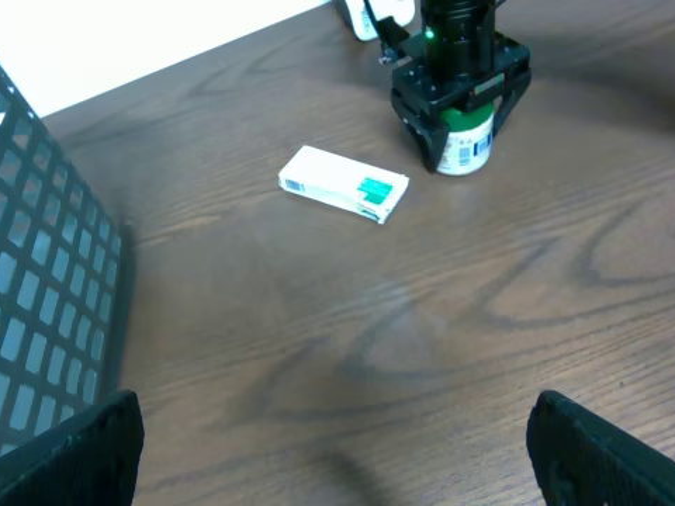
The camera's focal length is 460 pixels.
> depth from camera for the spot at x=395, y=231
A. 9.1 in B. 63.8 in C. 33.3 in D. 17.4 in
D
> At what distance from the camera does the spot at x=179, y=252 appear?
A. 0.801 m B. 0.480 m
B
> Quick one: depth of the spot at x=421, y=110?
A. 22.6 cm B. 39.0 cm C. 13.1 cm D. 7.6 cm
B
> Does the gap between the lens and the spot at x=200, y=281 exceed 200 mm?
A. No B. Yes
B
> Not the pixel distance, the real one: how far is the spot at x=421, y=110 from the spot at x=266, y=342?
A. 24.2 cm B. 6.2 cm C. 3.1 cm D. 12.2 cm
A
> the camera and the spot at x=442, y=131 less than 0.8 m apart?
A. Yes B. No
A
